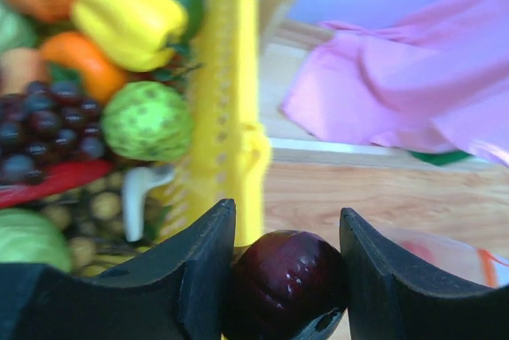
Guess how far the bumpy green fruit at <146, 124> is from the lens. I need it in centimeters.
approximately 29.7 cm
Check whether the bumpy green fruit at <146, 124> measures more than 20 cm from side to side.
no
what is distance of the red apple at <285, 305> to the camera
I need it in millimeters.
approximately 109 mm
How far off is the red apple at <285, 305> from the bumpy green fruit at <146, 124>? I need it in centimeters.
approximately 23.8 cm
